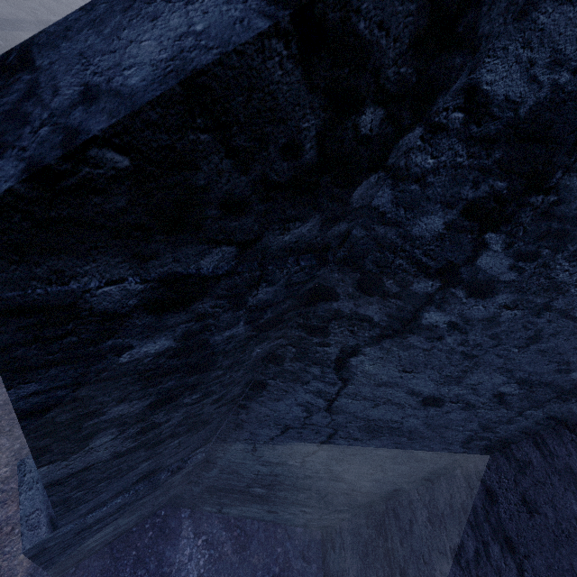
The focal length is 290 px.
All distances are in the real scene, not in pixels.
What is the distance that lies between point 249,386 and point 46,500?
5.48ft

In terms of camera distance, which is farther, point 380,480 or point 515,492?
point 380,480

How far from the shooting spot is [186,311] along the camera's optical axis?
106cm

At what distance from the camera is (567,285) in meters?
1.46

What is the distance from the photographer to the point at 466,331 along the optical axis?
1688mm

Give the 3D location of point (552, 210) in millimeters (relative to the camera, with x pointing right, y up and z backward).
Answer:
(1102, 326, -1205)

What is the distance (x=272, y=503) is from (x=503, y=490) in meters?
2.77

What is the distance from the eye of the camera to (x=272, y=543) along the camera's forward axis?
4387 mm

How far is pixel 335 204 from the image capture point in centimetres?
109

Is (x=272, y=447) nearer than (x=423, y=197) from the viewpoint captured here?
No

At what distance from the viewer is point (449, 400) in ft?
7.13

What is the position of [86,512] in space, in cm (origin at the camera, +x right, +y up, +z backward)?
(-149, -165, -212)

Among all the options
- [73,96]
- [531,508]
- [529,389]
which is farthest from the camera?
[531,508]

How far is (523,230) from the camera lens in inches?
49.8

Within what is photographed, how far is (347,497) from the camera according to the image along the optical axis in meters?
3.63

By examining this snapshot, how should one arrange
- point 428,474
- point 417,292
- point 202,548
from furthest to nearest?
1. point 202,548
2. point 428,474
3. point 417,292

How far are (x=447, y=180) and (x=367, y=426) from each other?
6.88 ft

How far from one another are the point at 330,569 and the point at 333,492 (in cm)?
176

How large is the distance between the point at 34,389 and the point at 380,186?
4.65ft

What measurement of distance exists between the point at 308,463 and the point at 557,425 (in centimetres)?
220

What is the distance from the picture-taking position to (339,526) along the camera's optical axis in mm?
4359

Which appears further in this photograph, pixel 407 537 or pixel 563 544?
pixel 407 537

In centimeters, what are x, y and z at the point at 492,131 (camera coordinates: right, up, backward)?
(72, 56, -102)
